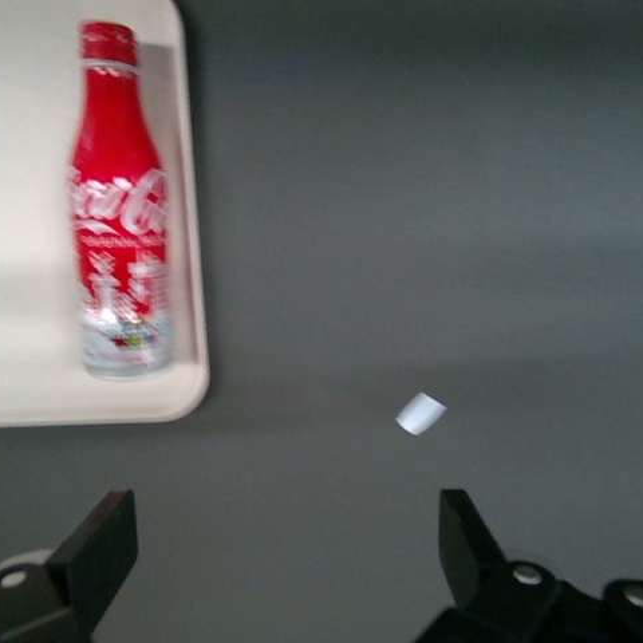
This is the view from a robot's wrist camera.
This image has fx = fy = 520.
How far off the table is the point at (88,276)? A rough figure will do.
0.04 m
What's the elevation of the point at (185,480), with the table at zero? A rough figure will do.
0.00 m
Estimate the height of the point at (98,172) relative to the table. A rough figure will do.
0.04 m
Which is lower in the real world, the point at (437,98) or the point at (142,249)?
The point at (437,98)
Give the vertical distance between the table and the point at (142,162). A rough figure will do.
0.03 m
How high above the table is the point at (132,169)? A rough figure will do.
0.04 m
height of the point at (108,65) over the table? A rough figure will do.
0.03 m
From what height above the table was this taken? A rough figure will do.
0.33 m
